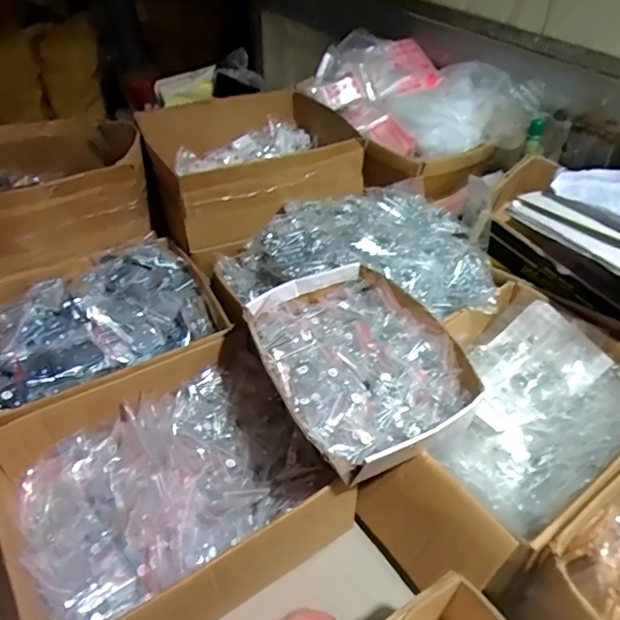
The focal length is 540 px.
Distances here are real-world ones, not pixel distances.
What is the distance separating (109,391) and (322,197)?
0.423m

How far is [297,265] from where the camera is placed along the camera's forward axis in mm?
674

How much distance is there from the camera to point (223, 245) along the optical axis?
2.650 ft

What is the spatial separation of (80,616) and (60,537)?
9.3cm

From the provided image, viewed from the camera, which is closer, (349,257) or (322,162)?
(349,257)

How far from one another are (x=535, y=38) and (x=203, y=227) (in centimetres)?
61.2

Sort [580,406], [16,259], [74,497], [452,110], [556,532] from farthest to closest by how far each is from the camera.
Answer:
[452,110] > [16,259] > [580,406] > [74,497] > [556,532]

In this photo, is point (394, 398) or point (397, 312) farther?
point (397, 312)

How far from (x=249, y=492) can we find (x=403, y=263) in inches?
13.05

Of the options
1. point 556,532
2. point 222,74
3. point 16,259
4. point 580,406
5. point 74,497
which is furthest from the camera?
point 222,74

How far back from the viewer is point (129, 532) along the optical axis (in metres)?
0.526

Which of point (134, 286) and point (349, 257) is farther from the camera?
point (134, 286)

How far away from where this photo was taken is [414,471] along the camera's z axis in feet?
1.802

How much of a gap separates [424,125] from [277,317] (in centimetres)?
45.9

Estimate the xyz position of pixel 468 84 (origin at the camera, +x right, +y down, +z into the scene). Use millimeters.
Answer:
(290, -411, 976)

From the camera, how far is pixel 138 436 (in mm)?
597

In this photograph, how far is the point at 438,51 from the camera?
0.999 meters

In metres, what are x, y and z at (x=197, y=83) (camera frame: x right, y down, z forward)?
(-0.308, -0.623, 1.481)

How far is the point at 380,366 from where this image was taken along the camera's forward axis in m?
0.577

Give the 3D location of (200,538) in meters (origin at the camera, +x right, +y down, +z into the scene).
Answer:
(-0.110, 0.228, 0.538)

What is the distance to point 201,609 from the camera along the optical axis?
49.5cm

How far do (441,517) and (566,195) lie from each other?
500 millimetres

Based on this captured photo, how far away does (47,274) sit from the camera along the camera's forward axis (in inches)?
30.24
